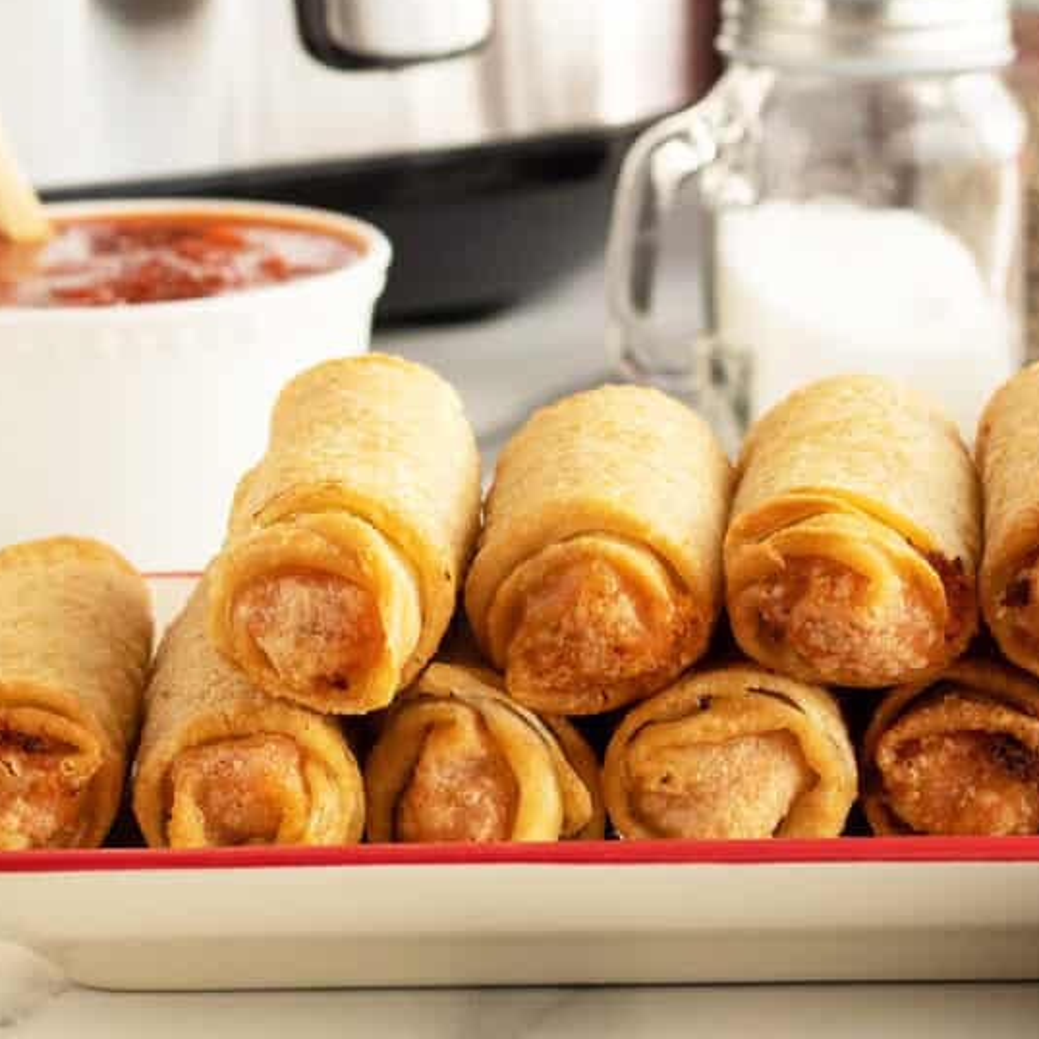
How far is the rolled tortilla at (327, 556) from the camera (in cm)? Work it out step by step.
Endpoints: (409, 359), (293, 703)
Actual size ≈ 5.5 cm
Size in pixels = √((409 - 293)² + (703 - 359)²) = 363 px
Focal length ≈ 5490 px
Distance from the camera = focal length · actual size / size in pixels = 5490 · 5.5 / 363 = 83.2 cm
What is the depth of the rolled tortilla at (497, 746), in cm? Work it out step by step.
Endpoints: (365, 762), (595, 762)
Actual size ≈ 3.5 cm
Size in pixels = 595 - 365 = 230 px
Distance from the camera = focal length · actual size / size in pixels = 5490 · 3.5 / 230 = 83.5 cm
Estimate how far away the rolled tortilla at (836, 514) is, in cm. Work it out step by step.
Endpoints: (849, 376), (849, 689)
Actual size ≈ 4.8 cm
Size in pixels = 689 - 376 = 313 px
Distance from the camera = focal length · actual size / size in pixels = 5490 · 4.8 / 313 = 84.2 cm
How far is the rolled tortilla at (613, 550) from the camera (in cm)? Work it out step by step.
Endpoints: (597, 387), (597, 716)
Actual size ≈ 5.0 cm
Size in pixels = 716 - 387 = 329 px
Distance from the camera = focal length · actual size / size in pixels = 5490 · 5.0 / 329 = 83.4 cm
